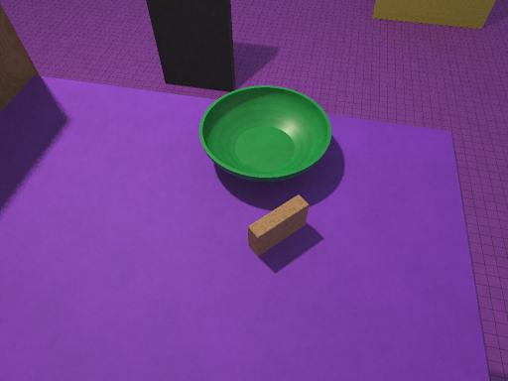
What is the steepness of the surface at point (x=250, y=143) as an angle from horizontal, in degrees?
Approximately 0 deg.
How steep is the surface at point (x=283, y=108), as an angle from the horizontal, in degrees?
Approximately 39 deg.
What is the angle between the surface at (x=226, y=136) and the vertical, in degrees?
Approximately 61 deg.
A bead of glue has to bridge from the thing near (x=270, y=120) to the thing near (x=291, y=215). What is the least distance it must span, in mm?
Approximately 33 mm.
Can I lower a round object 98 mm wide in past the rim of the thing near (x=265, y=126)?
Yes.
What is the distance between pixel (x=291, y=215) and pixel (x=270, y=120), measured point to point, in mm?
Approximately 216 mm.
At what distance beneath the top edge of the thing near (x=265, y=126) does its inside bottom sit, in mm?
Approximately 43 mm.
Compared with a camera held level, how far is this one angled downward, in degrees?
Approximately 53 deg.
